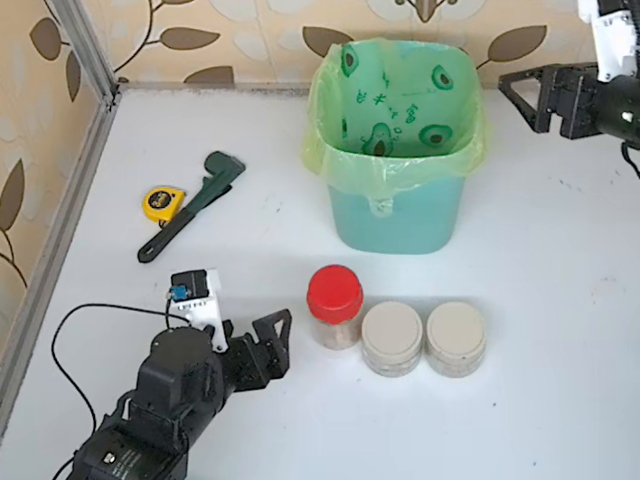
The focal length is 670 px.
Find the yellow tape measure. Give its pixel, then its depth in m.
(161, 203), 1.041 m
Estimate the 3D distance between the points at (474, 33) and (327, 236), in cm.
44.3
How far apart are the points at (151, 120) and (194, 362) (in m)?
0.701
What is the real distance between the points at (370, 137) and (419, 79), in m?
0.131
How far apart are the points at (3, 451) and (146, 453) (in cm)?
39.4
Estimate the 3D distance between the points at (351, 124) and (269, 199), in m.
0.196
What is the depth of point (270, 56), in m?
1.218
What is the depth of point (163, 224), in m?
1.029
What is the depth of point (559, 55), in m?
1.203
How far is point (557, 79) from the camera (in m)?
0.610
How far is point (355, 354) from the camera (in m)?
0.909
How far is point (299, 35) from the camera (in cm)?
117.2
